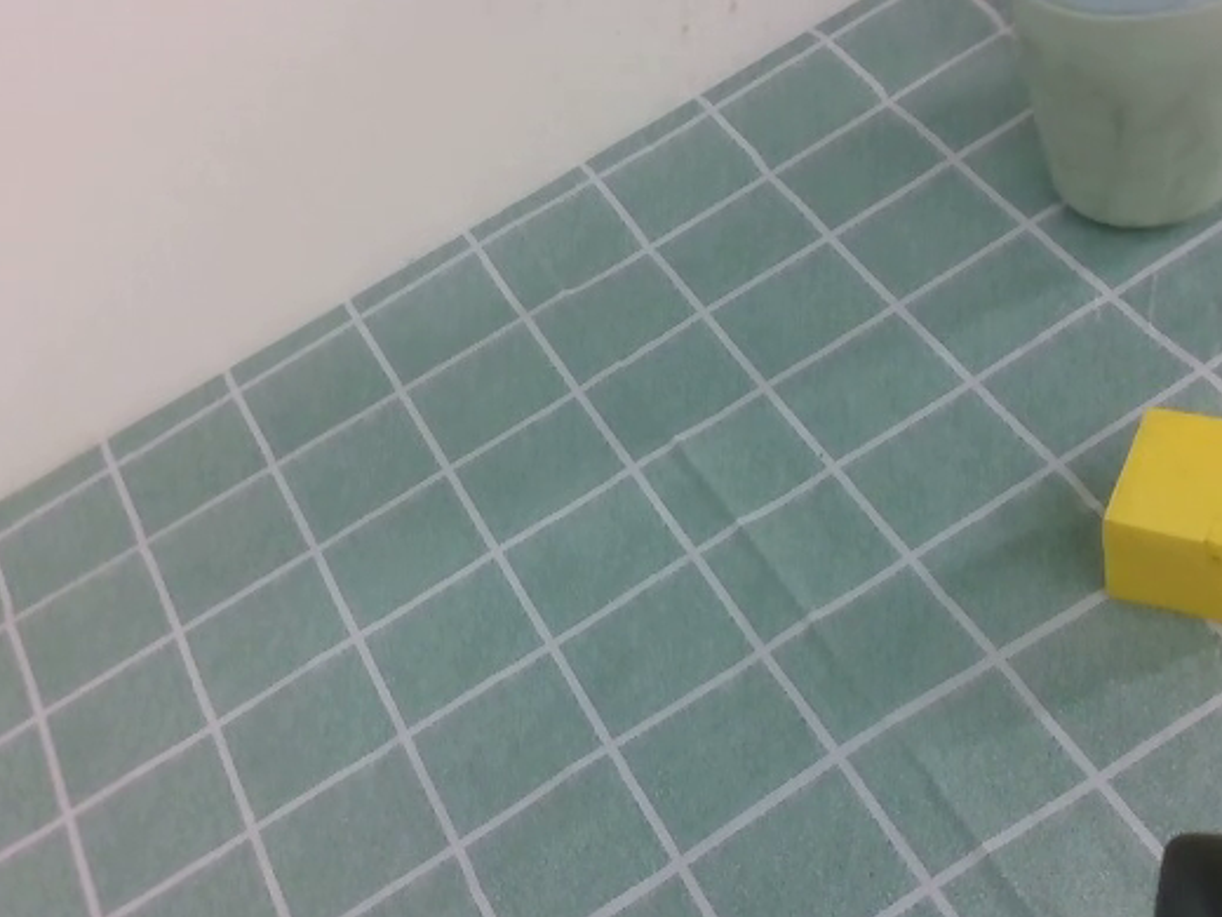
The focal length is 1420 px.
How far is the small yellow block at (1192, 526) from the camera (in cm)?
35.7
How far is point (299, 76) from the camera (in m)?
0.464
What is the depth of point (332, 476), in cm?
47.9
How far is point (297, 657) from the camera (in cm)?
43.9
